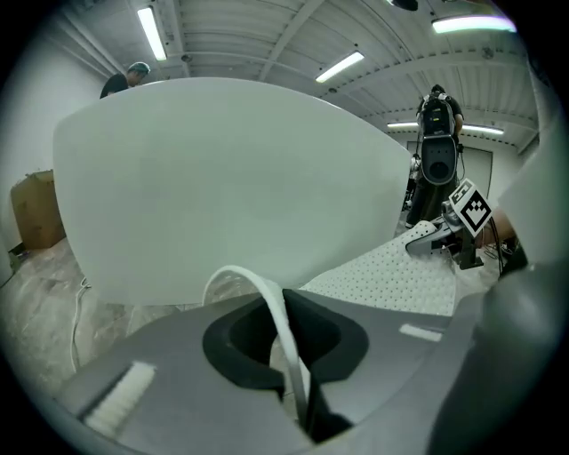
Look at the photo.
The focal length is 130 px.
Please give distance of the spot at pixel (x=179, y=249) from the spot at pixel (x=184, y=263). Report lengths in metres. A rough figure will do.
0.04 meters

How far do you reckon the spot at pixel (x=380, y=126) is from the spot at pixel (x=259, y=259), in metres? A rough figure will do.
7.22 meters

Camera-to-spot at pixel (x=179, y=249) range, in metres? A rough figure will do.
0.30 meters

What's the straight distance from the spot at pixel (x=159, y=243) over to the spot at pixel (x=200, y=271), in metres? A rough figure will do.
0.14 meters

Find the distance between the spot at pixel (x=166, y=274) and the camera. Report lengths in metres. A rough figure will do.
0.30 meters

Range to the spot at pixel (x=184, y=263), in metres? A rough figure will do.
0.31 meters

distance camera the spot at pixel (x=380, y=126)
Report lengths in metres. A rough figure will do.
4.23 meters

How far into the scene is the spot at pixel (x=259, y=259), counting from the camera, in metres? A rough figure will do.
0.40 meters

